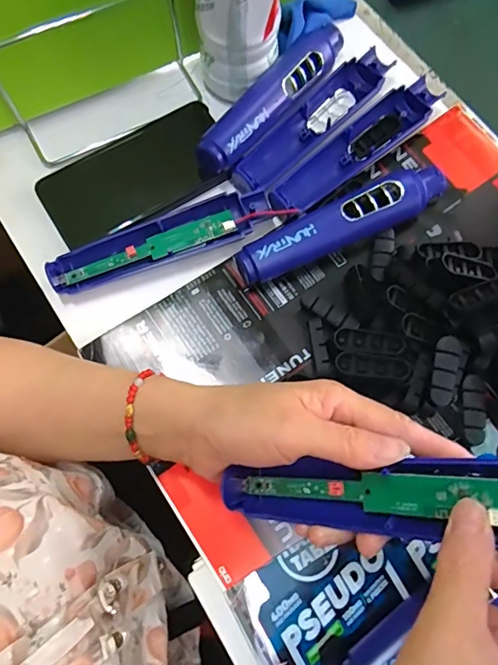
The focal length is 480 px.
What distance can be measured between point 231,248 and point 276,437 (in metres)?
0.184

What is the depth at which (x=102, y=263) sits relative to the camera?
365mm

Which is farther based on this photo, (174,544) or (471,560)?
(174,544)

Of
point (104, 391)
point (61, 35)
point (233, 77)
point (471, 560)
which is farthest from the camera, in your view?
point (233, 77)

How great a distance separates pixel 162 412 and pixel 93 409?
0.049 meters

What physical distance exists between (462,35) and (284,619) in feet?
1.861

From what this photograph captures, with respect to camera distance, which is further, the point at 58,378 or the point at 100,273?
the point at 100,273

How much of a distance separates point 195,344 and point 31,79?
0.816 feet

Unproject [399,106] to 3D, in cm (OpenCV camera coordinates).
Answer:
(12.6, -18.9, 40.2)

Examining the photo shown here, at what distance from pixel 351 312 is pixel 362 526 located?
0.161 metres

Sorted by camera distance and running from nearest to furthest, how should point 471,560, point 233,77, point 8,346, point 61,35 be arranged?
point 471,560 < point 8,346 < point 61,35 < point 233,77

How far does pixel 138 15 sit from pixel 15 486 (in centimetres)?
34.5

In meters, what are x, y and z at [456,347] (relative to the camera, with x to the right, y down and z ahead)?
(0.144, 0.011, 0.331)

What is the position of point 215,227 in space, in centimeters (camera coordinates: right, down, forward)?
(-2.6, -8.2, 37.1)

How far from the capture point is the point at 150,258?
1.203ft

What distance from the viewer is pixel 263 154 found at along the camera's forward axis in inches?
15.59

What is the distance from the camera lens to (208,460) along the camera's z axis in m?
0.263

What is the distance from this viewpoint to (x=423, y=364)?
0.337 meters

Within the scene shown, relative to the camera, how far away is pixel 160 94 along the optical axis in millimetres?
434

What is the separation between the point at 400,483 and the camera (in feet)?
0.779

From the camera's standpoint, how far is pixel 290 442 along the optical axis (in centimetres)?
23.3

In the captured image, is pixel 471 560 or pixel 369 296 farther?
pixel 369 296

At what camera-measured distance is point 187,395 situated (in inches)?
10.34
